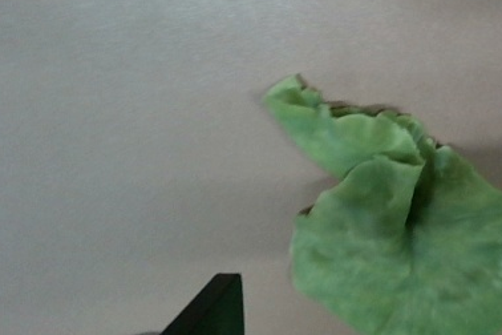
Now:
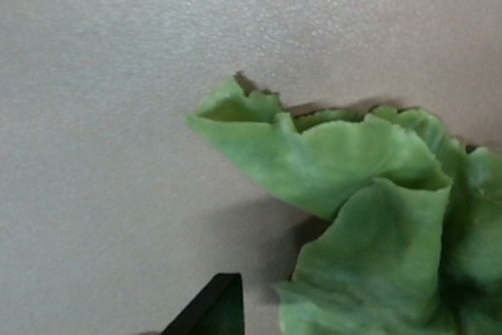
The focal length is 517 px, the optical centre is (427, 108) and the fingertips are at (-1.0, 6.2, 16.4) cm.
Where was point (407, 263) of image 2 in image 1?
[388, 211]
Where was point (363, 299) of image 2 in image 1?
[353, 233]
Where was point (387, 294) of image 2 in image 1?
[370, 231]
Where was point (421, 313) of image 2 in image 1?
[391, 247]
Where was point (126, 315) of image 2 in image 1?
[181, 229]
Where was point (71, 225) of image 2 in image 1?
[157, 158]
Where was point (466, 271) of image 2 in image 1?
[423, 224]
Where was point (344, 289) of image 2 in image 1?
[342, 225]
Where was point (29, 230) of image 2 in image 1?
[126, 158]
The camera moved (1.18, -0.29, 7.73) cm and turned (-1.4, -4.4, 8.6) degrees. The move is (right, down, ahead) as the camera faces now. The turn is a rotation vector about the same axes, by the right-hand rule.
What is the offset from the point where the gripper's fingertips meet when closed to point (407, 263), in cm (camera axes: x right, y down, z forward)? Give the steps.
Same point in image 1: (388, 211)
Lens distortion: small
Without the rotation = (388, 211) rotated by (1.4, 4.4, -8.6) degrees = (443, 199)
Disparity in y = 199 − 263 = -64 px
Pixels from centre = 199 − 108 = 91 px
Depth = (focal length × move down − pixels from centre × move ahead) ÷ disparity = (517 × (-0.29) − 91 × 7.73) ÷ (-64) = (-149.93 − 703.43) ÷ (-64) = -853.36 ÷ (-64) = 13.3 cm
Right of the camera = (x − centre x) × depth ÷ focal length = (407 − 427) × 13.3 ÷ 517 = -0.5 cm
Down from the camera = (y − centre y) × depth ÷ focal length = (263 − 108) × 13.3 ÷ 517 = 4.0 cm
Offset = (right, down, depth) − fingertips = (-0.5, 4.0, 13.3) − (-1.0, 6.2, 16.4) = (0.5, -2.2, -3.1) cm
Between the fingers? no
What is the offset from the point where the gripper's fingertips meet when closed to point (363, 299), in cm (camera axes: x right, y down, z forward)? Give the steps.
Same point in image 1: (353, 233)
Lens distortion: small
Without the rotation = (353, 233) rotated by (1.4, 4.4, -8.6) degrees = (412, 226)
Disparity in y = 226 − 299 = -73 px
Pixels from centre = 226 − 108 = 118 px
Depth = (focal length × move down − pixels from centre × move ahead) ÷ disparity = (517 × (-0.29) − 118 × 7.73) ÷ (-73) = (-149.93 − 912.14) ÷ (-73) = -1062.07 ÷ (-73) = 14.5 cm
Right of the camera = (x − centre x) × depth ÷ focal length = (363 − 427) × 14.5 ÷ 517 = -1.8 cm
Down from the camera = (y − centre y) × depth ÷ focal length = (299 − 108) × 14.5 ÷ 517 = 5.4 cm
Offset = (right, down, depth) − fingertips = (-1.8, 5.4, 14.5) − (-1.0, 6.2, 16.4) = (-0.8, -0.8, -1.9) cm
Between the fingers? yes
